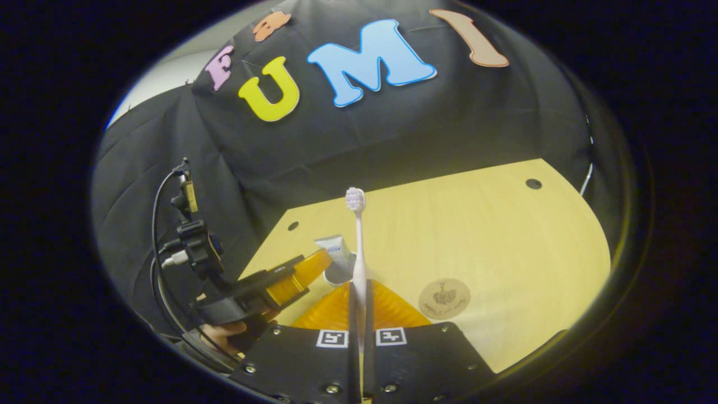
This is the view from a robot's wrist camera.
<question>Which one is more distant from the lens: point <433, 169> or point <362, 173>? Use a full sentence.</question>
<answer>Of point <433, 169> and point <362, 173>, the more distant from the viewpoint is point <362, 173>.</answer>
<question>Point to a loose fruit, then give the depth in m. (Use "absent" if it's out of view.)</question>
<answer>absent</answer>
<question>Estimate, in the real 3D scene, the distance from the cup at pixel <336, 275> to point <483, 271>. Give it in m. Roughly is fine. Use a full sentence. (Use "absent" if it's out of view.)</question>
<answer>The real-world distance between the cup at pixel <336, 275> and point <483, 271> is approximately 0.28 m.</answer>
<question>If I drew a straight line from point <298, 79> to the round coaster at pixel <444, 299>, how long would it be? Give it in m. Roughly is fine. Use a full sentence. (Use "absent" if it's out of view.)</question>
<answer>The actual distance between point <298, 79> and the round coaster at pixel <444, 299> is close to 0.88 m.</answer>
